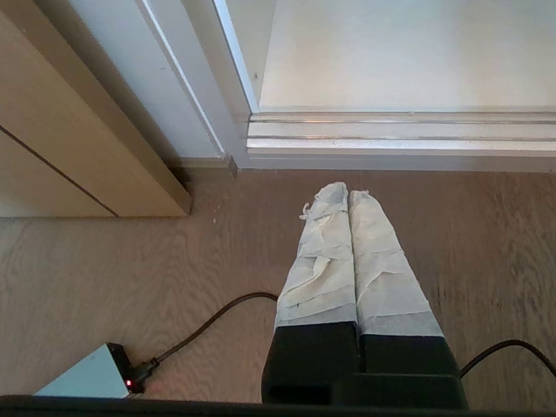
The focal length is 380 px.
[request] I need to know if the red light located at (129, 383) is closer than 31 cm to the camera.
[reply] nope
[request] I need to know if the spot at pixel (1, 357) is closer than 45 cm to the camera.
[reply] nope
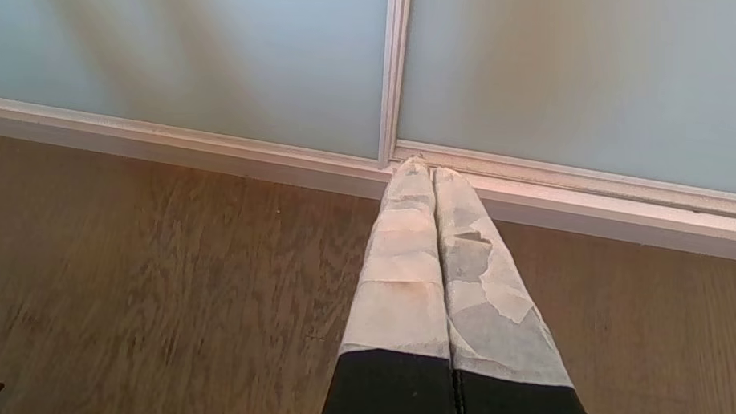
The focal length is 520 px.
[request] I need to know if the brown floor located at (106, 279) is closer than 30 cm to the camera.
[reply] nope
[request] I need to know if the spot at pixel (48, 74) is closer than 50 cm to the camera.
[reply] nope
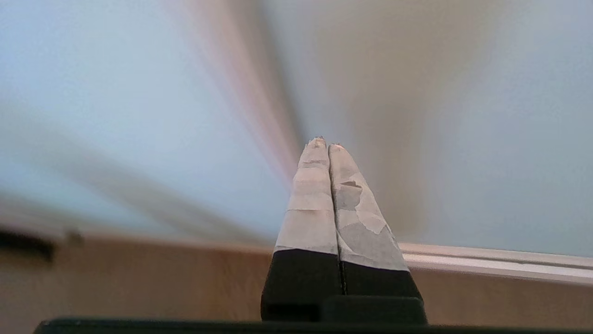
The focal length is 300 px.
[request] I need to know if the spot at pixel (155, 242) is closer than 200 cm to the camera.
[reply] yep
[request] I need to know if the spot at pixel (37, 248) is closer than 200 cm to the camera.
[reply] yep
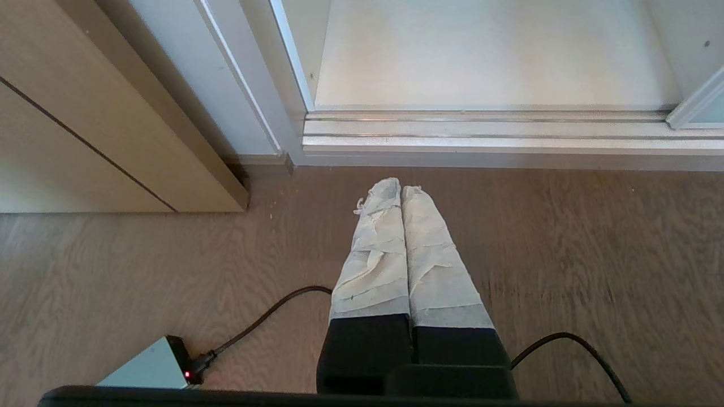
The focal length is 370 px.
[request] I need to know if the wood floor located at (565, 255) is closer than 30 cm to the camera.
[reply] nope
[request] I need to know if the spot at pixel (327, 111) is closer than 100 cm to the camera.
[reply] yep
